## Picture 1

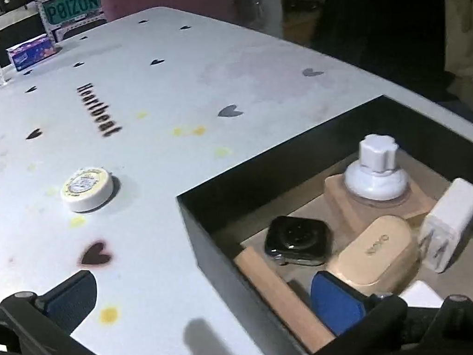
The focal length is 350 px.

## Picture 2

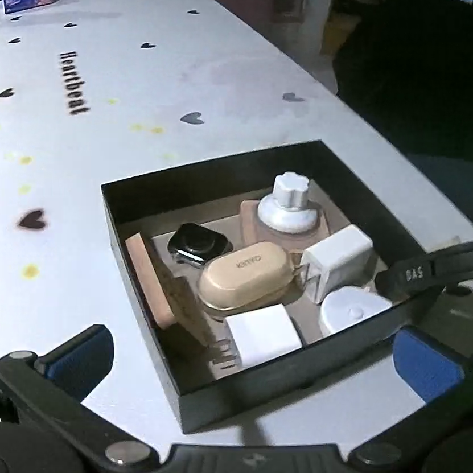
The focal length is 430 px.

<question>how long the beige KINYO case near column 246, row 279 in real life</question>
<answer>Roughly 7.2 centimeters</answer>
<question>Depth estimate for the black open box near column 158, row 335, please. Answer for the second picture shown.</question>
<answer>Roughly 23.5 centimeters</answer>
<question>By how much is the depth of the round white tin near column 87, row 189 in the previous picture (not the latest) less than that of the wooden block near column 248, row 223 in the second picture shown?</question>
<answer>4.7 centimeters</answer>
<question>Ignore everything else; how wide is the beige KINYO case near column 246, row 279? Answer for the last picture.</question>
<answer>Roughly 4.3 centimeters</answer>
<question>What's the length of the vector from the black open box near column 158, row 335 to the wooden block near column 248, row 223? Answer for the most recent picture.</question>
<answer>Roughly 14.4 centimeters</answer>
